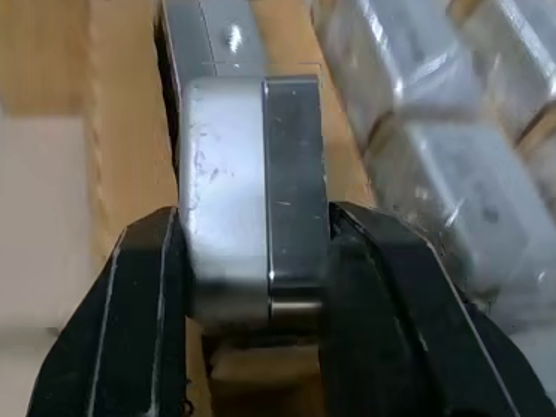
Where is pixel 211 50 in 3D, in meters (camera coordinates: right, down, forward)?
(-0.015, -0.036, 0.131)

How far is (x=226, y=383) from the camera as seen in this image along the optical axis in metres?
0.100

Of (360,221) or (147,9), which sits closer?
(360,221)

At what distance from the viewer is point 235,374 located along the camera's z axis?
0.322ft

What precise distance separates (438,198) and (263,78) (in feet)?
0.160

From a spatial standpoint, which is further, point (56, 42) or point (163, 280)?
point (56, 42)

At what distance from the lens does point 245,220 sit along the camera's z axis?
3.39 inches

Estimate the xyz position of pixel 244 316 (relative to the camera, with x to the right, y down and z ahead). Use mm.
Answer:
(-5, 15, 86)

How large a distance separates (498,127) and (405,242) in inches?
2.89

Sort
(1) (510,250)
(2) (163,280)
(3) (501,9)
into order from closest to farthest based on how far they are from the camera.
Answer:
(2) (163,280) → (1) (510,250) → (3) (501,9)

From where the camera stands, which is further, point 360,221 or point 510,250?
point 510,250

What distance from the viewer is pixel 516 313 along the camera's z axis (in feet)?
0.374

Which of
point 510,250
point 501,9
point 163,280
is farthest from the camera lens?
point 501,9

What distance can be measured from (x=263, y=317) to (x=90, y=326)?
28 millimetres

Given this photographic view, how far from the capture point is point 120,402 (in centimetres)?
5.9

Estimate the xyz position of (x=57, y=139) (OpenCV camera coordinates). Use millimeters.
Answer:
(-63, -20, 160)

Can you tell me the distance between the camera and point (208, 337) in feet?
0.297

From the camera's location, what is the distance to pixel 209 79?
0.095m

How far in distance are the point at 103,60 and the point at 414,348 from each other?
0.100 m

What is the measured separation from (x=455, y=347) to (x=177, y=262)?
1.34 inches

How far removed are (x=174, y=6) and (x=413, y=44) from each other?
2.31 inches

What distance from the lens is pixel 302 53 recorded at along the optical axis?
0.145 metres

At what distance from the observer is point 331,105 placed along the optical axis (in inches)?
5.45
